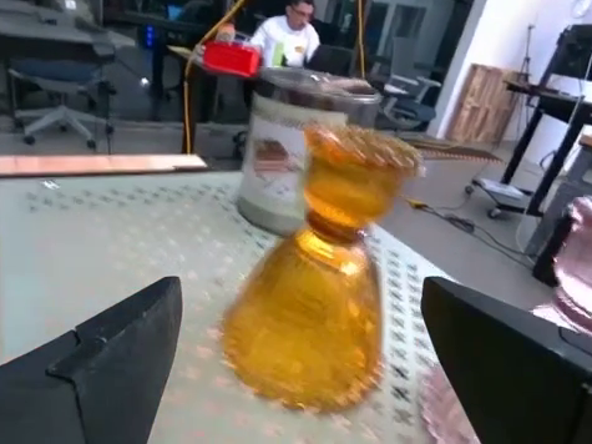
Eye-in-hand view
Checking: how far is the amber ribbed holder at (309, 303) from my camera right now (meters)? 0.15
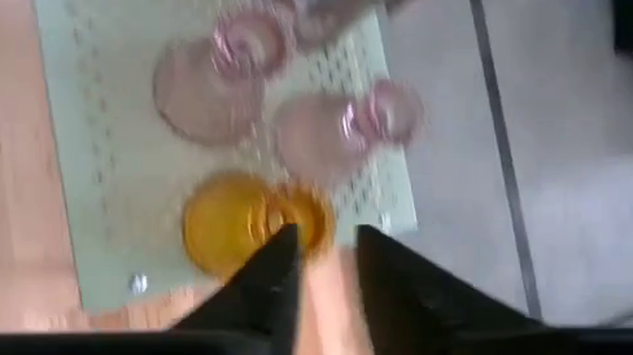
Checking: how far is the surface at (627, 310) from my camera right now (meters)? 2.10
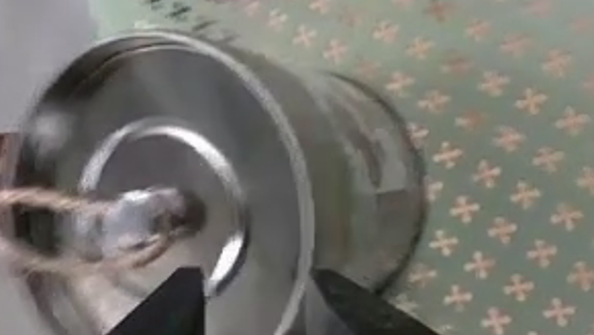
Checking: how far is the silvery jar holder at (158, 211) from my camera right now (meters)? 0.13
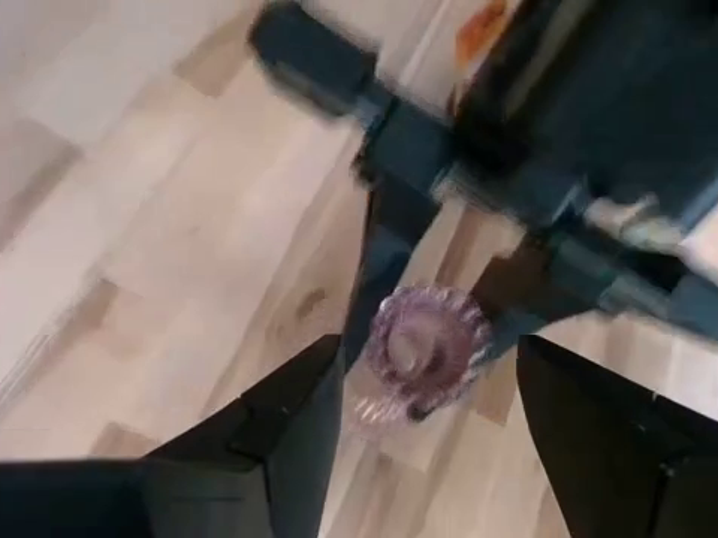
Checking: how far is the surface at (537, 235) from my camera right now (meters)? 0.17
